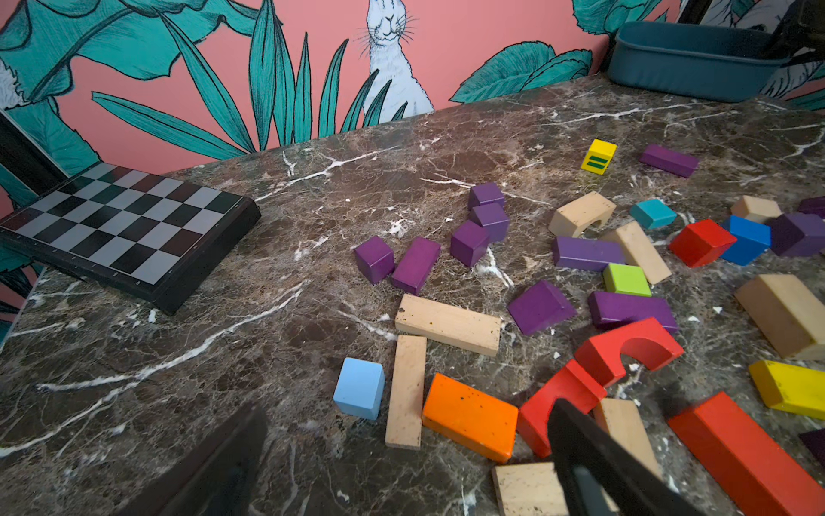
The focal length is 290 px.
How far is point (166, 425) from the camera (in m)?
0.22
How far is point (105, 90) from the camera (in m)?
0.39
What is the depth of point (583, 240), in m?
0.30
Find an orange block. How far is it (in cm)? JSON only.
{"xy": [465, 414], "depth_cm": 19.2}
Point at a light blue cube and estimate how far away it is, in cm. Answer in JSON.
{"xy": [359, 389], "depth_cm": 20.4}
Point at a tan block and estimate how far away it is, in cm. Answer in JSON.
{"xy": [591, 208], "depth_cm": 30.9}
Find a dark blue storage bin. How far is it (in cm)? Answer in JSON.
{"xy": [700, 61], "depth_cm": 47.1}
